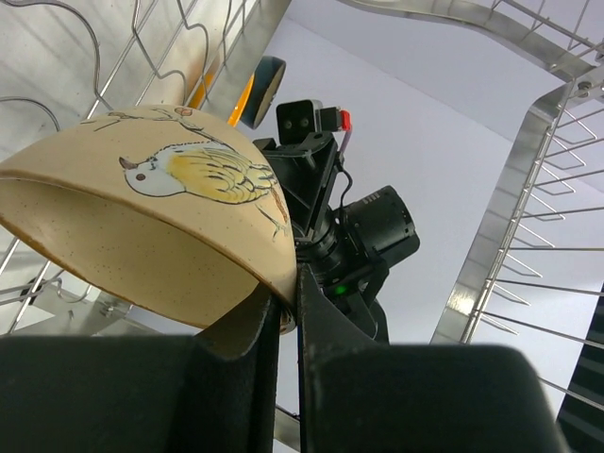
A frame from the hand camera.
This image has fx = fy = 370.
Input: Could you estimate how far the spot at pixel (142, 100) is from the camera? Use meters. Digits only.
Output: 0.339
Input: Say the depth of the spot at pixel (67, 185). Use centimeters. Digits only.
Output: 9.2
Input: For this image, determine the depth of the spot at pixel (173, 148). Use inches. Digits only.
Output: 4.3
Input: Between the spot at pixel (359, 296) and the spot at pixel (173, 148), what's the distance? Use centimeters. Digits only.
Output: 27.1
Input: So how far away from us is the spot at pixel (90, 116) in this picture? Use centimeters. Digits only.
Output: 26.8
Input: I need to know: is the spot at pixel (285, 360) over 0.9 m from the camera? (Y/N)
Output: N
